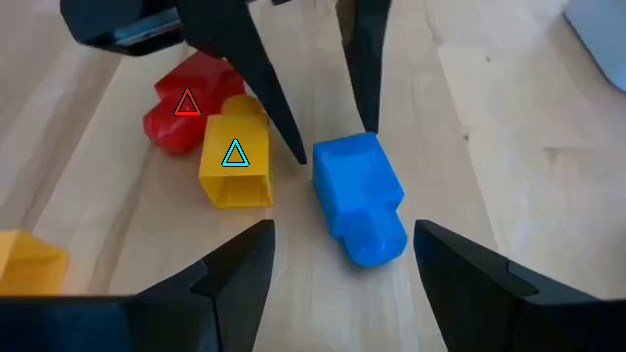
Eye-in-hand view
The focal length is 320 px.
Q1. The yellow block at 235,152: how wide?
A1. 0.031 m.

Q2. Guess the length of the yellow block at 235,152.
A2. 0.058 m.

